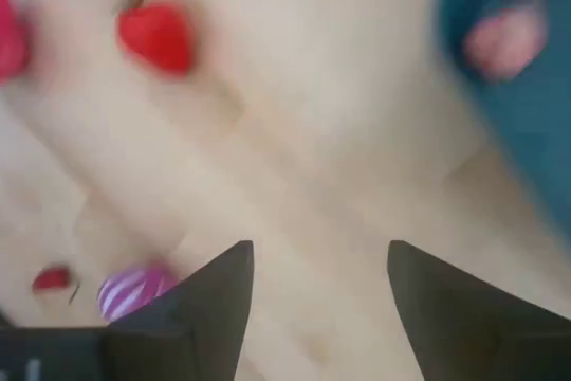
**If a card slides sideways across the lens and the strawberry at (157, 38) is still visible after the tupperware at (560, 116) is hidden, which side did the card come from, right or left?**
right

**Which is nearer the left edge of the frame, the strawberry at (157, 38) or the tupperware at (560, 116)?**
the strawberry

